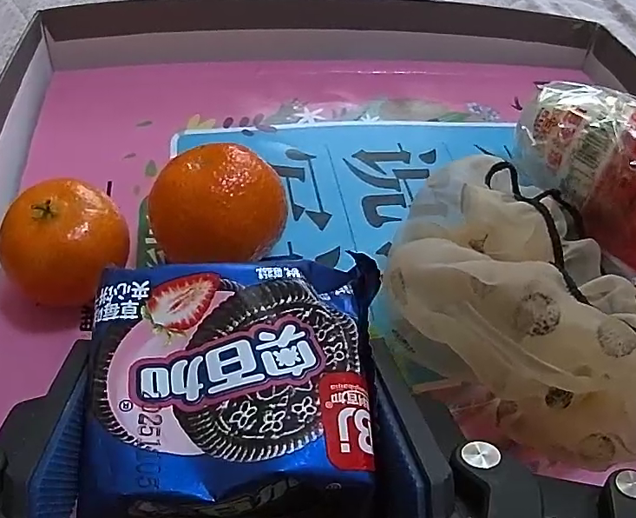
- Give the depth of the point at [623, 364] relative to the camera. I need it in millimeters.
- 91 millimeters
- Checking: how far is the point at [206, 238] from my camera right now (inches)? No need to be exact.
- 6 inches
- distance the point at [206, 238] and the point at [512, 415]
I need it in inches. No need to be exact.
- 4 inches
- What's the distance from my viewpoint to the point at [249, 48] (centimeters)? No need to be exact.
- 23 centimeters
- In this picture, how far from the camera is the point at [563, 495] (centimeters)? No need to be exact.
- 8 centimeters
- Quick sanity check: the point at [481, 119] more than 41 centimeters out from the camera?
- no
